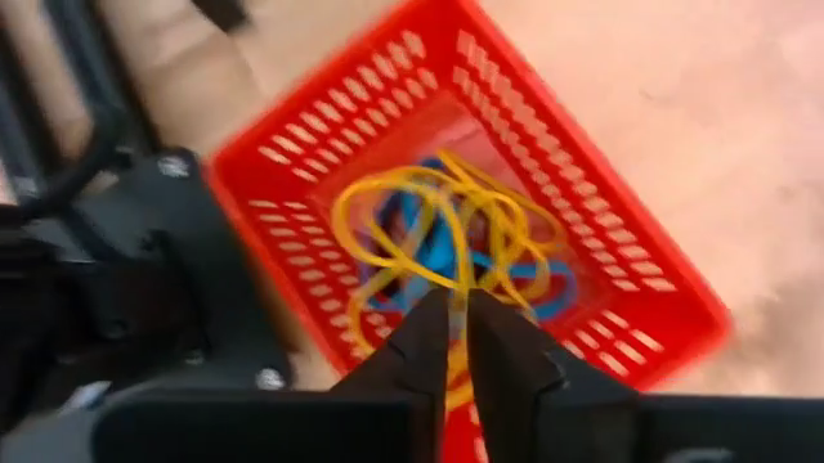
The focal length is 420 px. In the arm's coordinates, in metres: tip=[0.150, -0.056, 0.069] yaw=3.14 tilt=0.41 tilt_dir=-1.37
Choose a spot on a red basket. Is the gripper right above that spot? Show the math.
Red basket: pixel (428, 88)
Going straight down, the gripper lands at: (454, 285)
Error right in the image: about -0.011 m
Error up in the image: about 0.090 m
Image right, in the arm's axes = (cos(yaw), sin(yaw)) = (cos(3.14), sin(3.14)) = (-1.000, 0.002)
Image up, in the arm's axes = (-sin(yaw), cos(yaw)) = (-0.002, -1.000)
Move = error right * image right + error up * image up = -0.011 * (-1.000, 0.002) + 0.090 * (-0.002, -1.000) = (0.011, -0.090) m
New position = tip + move = (0.150, -0.056) + (0.011, -0.090) = (0.161, -0.146) m
Distance to move = sqrt(0.011^2 + (-0.090)^2) = 0.091 m
Lined up (within 0.02 m)? 0.091 >= 0.02, so no
